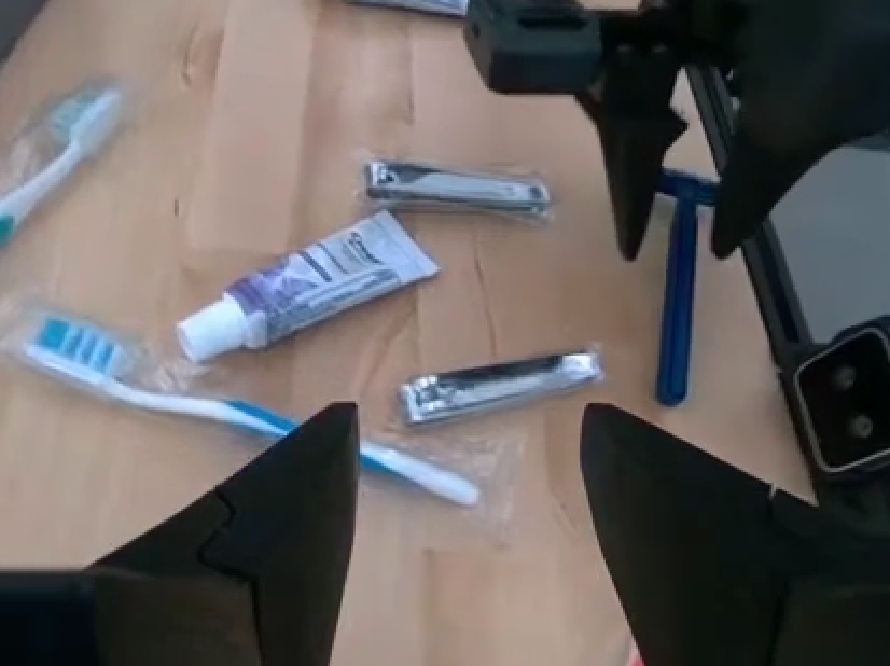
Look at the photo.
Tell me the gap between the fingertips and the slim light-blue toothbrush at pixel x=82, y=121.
24.5 cm
